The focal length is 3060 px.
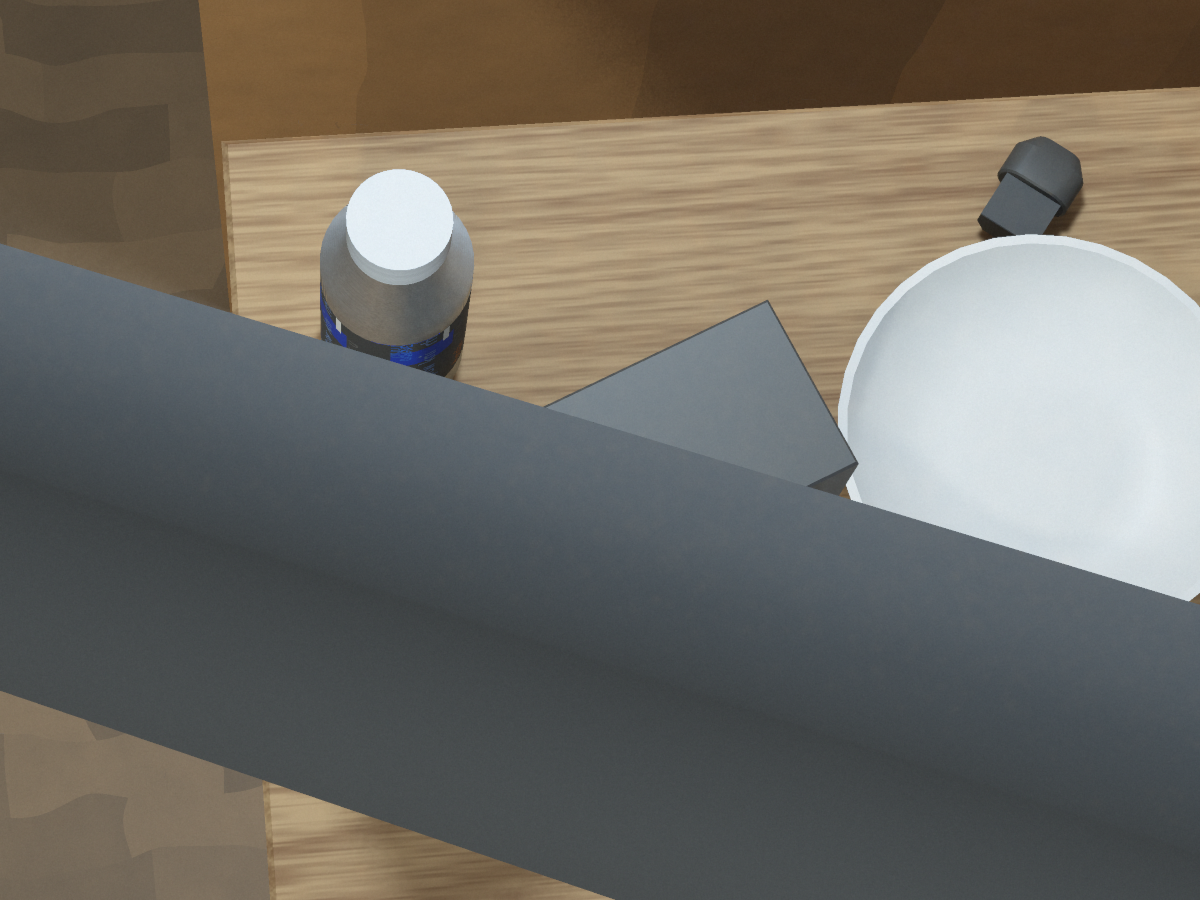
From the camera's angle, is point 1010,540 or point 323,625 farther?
point 1010,540

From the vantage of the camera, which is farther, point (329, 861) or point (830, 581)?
point (329, 861)

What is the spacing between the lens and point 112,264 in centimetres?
180.7

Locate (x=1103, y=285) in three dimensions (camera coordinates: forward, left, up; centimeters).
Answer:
(97.1, -16.0, 5.2)

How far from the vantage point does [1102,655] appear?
44.6cm

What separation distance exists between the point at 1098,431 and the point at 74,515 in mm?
553

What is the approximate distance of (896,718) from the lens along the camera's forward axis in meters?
0.443

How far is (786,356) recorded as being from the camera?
871 mm

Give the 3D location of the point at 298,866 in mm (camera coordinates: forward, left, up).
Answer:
(917, 91, -125)

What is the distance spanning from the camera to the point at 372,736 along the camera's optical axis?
46.7 centimetres

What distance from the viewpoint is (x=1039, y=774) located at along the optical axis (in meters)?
0.438

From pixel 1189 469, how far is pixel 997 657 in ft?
1.755

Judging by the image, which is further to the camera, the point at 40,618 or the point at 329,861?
the point at 329,861

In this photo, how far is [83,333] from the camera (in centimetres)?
48.7

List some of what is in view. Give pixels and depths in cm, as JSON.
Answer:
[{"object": "plug", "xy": [1032, 189], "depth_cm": 98.2}]

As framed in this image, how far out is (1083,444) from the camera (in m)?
0.970

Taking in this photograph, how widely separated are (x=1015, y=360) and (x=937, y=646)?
539 millimetres
